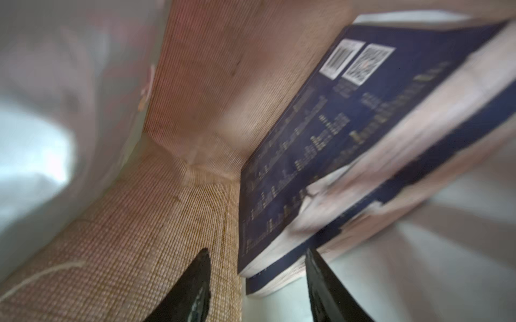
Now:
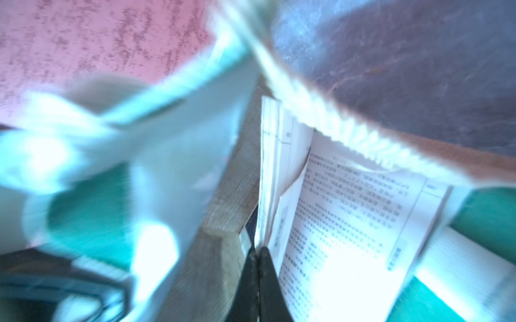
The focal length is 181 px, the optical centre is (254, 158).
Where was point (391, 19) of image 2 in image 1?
out of view
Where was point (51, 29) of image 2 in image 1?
out of view
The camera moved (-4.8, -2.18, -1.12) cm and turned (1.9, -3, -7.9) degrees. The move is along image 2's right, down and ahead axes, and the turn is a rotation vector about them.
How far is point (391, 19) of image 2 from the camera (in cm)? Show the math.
In image 1: out of view, so can't triangulate
Depth by eye: about 22.5 cm
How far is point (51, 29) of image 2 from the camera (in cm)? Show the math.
In image 1: out of view, so can't triangulate
Depth by eye: about 36.6 cm
